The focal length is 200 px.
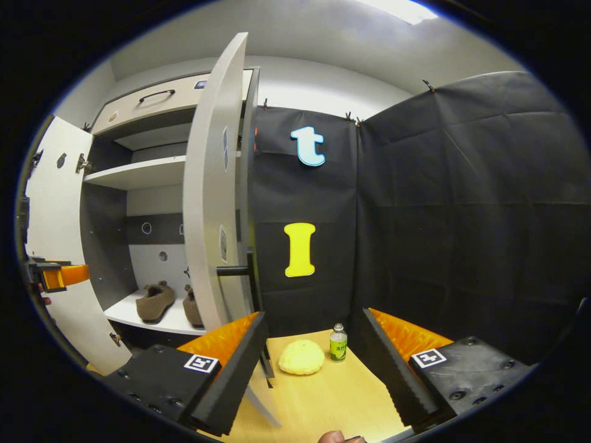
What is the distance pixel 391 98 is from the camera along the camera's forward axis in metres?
1.346

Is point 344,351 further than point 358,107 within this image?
No

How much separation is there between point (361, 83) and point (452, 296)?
6.178 feet

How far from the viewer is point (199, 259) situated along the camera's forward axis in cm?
12.6

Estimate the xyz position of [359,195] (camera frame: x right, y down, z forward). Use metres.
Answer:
(0.381, -0.179, 1.117)

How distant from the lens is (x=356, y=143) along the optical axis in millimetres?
1163

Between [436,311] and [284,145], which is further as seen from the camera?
[284,145]

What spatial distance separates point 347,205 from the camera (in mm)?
1124

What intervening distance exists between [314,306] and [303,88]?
5.469 feet

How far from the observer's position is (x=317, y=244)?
42.69 inches

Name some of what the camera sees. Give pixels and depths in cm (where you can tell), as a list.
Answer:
- small green-labelled bottle (338, 342): 56.7 cm
- shoes (156, 301): 41.1 cm
- wooden floor (339, 394)

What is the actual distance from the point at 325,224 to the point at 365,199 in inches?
11.19

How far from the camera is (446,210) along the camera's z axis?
1.948ft

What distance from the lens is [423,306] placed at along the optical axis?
2.113 ft

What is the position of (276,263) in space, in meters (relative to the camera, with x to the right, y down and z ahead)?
(-0.104, 0.248, 1.015)

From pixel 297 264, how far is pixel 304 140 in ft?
2.633

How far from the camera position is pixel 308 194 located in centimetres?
107.0

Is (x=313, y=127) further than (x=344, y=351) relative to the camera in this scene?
Yes
